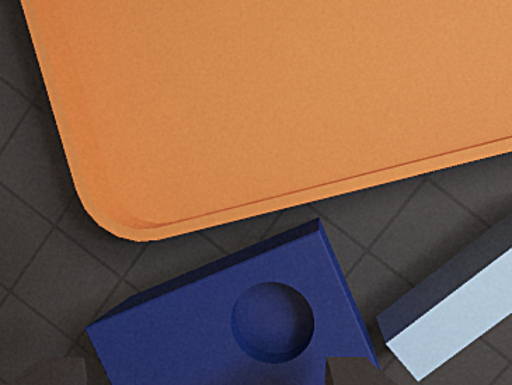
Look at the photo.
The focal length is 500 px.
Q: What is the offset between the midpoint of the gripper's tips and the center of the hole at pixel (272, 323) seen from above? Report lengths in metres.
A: 0.013
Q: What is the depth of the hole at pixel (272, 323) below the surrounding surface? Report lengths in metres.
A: 0.007
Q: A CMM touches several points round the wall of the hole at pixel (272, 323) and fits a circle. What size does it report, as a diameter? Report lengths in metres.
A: 0.021
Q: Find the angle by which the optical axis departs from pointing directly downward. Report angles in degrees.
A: 8
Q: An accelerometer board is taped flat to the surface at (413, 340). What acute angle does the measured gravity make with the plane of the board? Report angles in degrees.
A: 90
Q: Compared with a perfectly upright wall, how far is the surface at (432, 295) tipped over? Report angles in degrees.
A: 0
